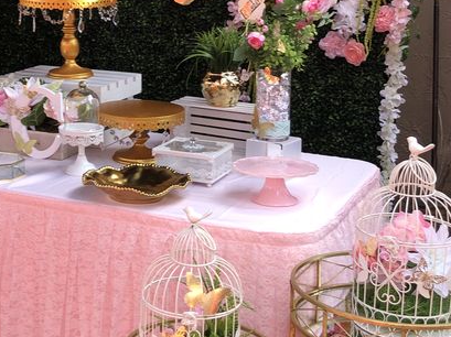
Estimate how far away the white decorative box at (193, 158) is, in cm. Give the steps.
Endpoints: (154, 153), (232, 167)
Physical size ≈ 23.2 cm
Size in the image = √((232 - 154)² + (167 - 153)²) = 79 px
Focal length ≈ 870 px
Depth = focal length × physical size / size in the image = 870 × 23.2 / 79 = 255.5 cm
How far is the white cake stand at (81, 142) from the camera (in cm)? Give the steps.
Endpoints: (80, 121), (80, 178)
Physical size ≈ 16.9 cm
Size in the image = 178 - 121 = 57 px
Depth = focal length × physical size / size in the image = 870 × 16.9 / 57 = 257.9 cm
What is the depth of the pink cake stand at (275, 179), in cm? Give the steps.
Endpoints: (235, 170), (317, 170)
Physical size ≈ 21.8 cm
Size in the image = 317 - 235 = 82 px
Depth = focal length × physical size / size in the image = 870 × 21.8 / 82 = 231.3 cm
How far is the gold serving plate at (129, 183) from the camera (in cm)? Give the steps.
Endpoints: (83, 185), (189, 181)
Physical size ≈ 28.7 cm
Size in the image = √((189 - 83)² + (185 - 181)²) = 106 px
Depth = focal length × physical size / size in the image = 870 × 28.7 / 106 = 235.6 cm
